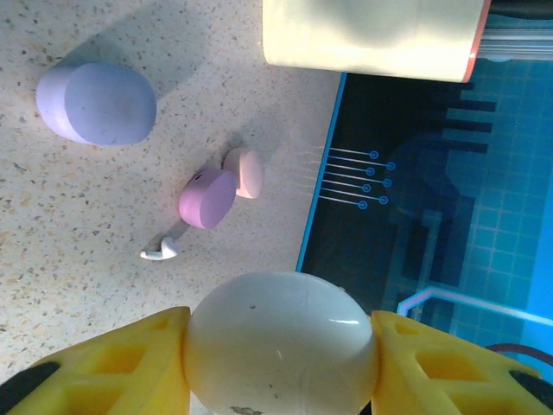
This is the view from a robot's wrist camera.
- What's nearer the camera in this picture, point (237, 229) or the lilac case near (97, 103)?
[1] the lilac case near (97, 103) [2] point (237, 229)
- 1
